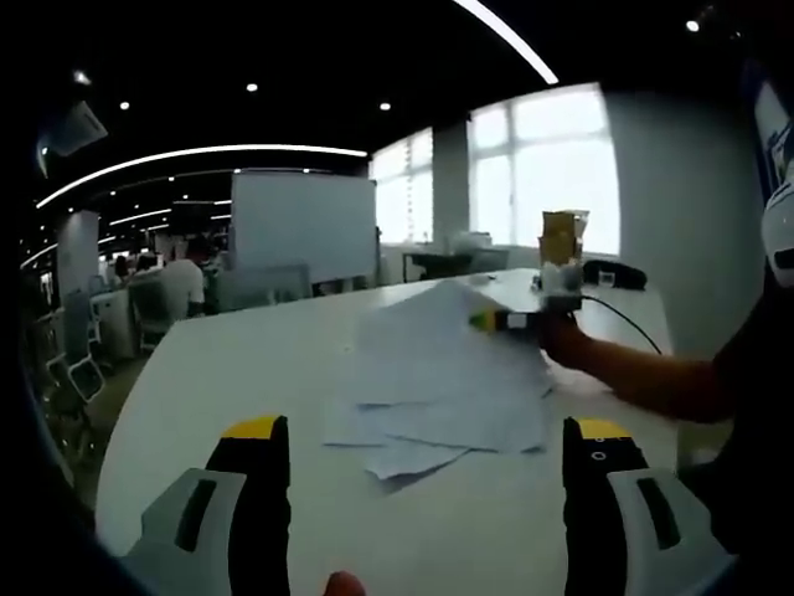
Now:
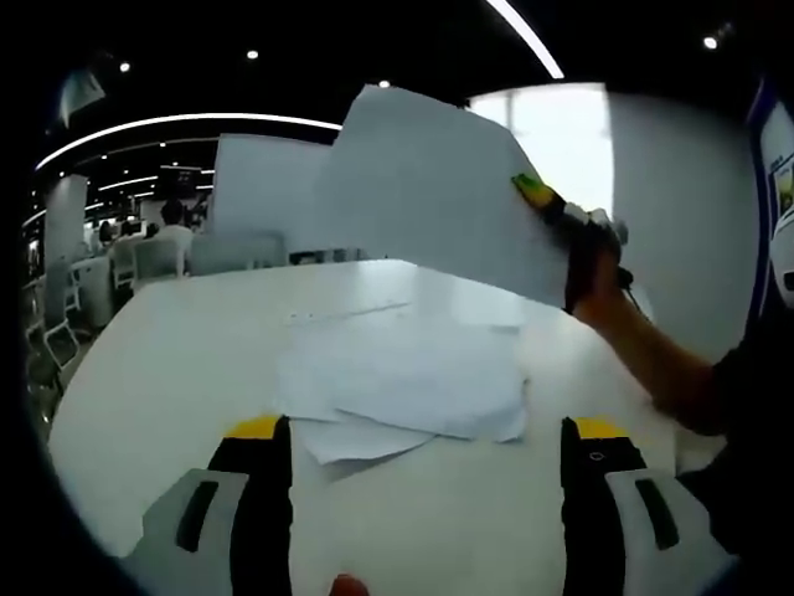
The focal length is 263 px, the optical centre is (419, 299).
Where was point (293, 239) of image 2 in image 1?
[314, 268]
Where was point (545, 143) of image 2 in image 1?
[550, 151]
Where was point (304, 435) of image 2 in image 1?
[354, 455]
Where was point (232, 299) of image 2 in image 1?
[264, 333]
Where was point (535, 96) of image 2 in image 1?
[533, 103]
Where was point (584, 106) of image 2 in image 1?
[582, 109]
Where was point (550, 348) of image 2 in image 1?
hidden
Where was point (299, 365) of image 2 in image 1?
[341, 394]
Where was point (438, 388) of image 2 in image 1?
[467, 406]
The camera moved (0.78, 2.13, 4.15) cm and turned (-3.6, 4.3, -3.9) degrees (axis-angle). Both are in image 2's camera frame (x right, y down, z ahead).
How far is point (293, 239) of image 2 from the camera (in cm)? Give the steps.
In image 1: (314, 268)
Lens distortion: too large to triangulate
Depth ≈ 122.4 cm
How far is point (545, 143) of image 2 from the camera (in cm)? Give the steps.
In image 1: (550, 151)
Lens distortion: too large to triangulate
Depth ≈ 200.5 cm
